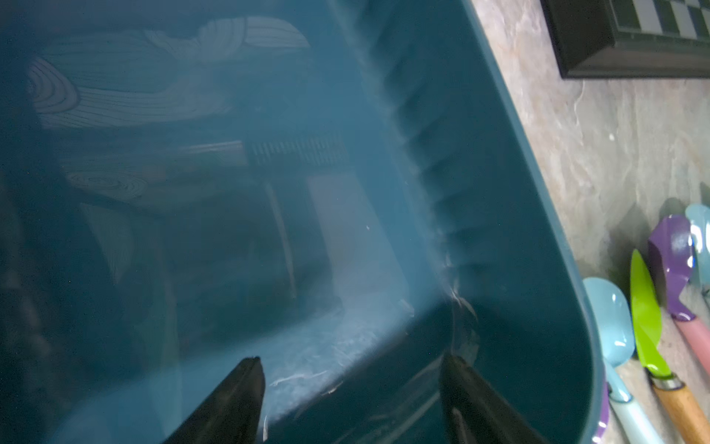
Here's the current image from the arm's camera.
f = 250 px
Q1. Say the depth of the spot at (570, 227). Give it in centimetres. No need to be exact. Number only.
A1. 22

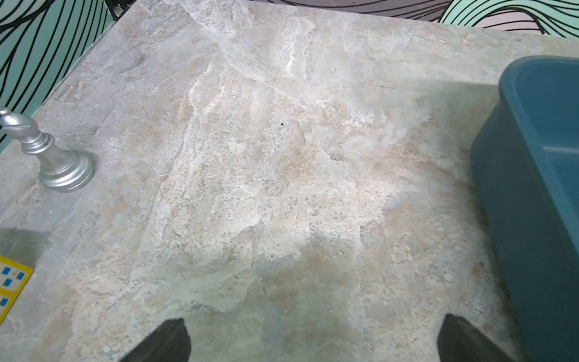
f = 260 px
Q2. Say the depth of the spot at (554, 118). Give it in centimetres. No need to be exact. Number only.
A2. 19

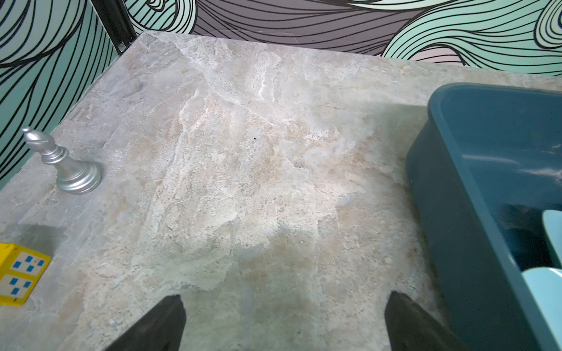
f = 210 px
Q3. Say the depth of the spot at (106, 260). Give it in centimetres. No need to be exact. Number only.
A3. 15

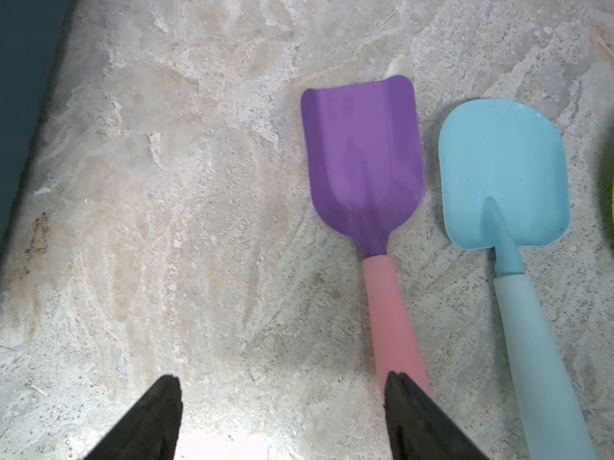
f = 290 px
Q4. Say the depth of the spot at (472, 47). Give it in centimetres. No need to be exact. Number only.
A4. 22

